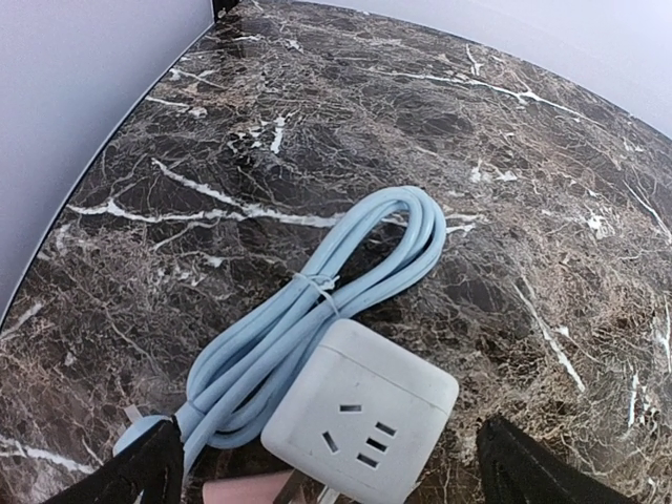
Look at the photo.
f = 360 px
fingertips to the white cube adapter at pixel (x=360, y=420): 2.3 centimetres
